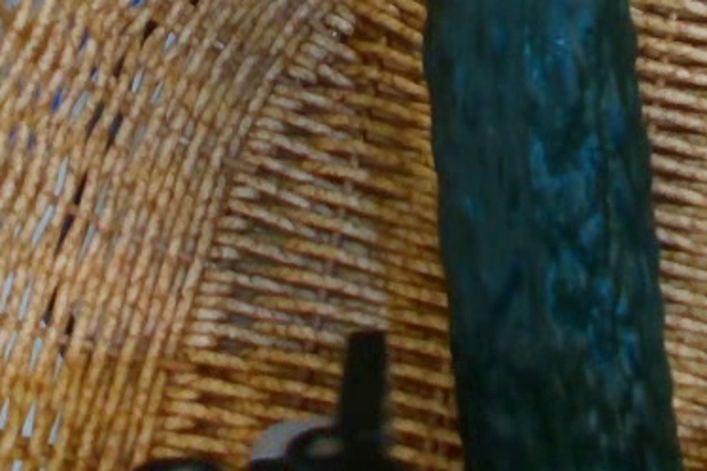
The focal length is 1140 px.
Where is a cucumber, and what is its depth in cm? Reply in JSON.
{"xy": [547, 193], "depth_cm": 17.2}
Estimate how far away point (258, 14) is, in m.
0.239
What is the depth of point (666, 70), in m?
0.238
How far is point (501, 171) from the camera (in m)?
0.175
